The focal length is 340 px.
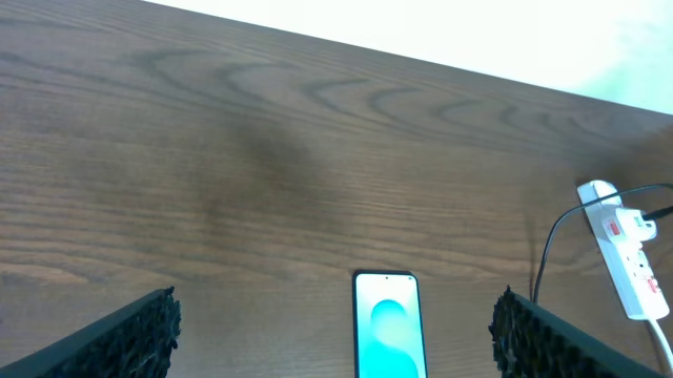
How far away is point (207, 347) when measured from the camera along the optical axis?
0.991ft

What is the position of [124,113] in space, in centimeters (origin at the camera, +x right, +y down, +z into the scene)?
(-23.1, -8.2, 36.4)

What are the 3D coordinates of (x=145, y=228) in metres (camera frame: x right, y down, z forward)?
(-0.185, 0.037, 0.325)

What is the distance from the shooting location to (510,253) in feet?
1.50

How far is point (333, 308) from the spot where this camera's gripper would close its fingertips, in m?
0.27

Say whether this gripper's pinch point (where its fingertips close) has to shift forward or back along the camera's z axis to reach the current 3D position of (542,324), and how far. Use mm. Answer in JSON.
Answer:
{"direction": "back", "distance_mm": 22}

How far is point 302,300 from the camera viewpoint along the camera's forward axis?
1.131 ft

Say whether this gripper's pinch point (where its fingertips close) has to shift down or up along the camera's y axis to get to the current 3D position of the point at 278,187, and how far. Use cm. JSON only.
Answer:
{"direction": "up", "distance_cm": 3.6}

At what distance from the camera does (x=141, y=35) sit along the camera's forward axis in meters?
0.41

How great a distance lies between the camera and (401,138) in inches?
18.81

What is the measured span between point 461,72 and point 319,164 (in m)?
0.33

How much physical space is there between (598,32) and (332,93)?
1.458ft

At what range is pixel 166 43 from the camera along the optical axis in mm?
418

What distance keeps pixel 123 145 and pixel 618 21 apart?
0.71 m

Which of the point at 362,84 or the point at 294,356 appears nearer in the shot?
the point at 294,356

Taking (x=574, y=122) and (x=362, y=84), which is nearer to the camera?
(x=362, y=84)

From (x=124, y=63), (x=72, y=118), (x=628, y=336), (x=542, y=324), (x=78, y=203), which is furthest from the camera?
(x=628, y=336)

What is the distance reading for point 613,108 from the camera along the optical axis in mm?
705

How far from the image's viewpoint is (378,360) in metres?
0.34

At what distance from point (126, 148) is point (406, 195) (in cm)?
32.3

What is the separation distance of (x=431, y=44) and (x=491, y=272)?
0.35 metres

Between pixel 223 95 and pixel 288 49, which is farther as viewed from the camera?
pixel 288 49

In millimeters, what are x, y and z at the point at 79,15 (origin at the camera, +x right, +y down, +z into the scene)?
(-304, -204, 394)

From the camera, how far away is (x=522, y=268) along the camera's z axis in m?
0.45

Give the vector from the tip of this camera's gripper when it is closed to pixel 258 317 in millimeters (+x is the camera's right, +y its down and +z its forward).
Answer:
(-77, 89, 230)

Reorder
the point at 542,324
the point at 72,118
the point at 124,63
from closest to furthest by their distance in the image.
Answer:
the point at 542,324 → the point at 72,118 → the point at 124,63

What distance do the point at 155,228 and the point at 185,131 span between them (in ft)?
0.37
